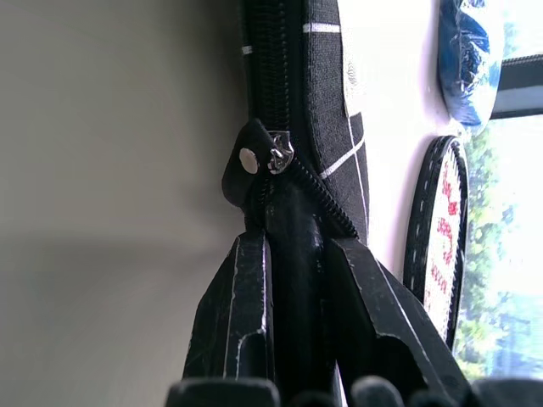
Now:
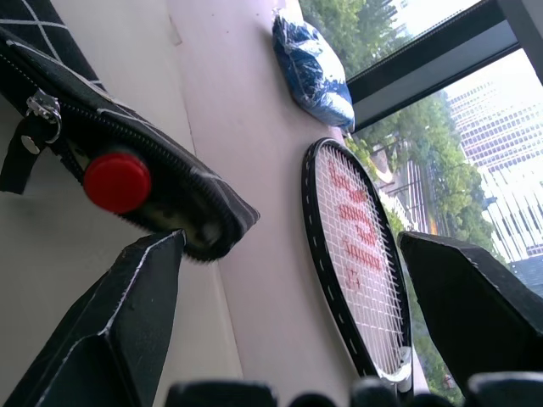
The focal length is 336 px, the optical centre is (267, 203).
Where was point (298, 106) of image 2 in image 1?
[440, 90]
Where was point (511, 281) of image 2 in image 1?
on the gripper
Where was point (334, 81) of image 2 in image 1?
[493, 75]
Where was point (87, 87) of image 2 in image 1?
moved
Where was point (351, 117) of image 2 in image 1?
[484, 121]
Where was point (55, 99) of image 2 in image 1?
moved
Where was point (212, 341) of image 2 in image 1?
hidden
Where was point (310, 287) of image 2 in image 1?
hidden
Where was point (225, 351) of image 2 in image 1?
hidden
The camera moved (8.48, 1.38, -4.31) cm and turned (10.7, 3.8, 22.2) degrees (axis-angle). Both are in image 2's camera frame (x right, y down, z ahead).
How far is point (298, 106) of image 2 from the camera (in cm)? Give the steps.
In image 1: (440, 90)
Lens distortion: small
With the camera's turn undone = (440, 90) rotated by (-10.7, -3.8, -22.2) degrees = (365, 110)
Shift in x = 365 - 298 = 67 px
Pixels from centre = 365 - 267 = 98 px
Depth = (focal length * move right - pixels from centre * move ahead) / shift = (336 * 8.48 - 98 * (-4.31)) / 67 = (2849.28 - (-422.38)) / 67 = 3271.66 / 67 = 48.8 cm
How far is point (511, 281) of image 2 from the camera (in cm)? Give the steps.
In image 1: it moves with the camera, so can't triangulate
Depth: about 6.6 cm
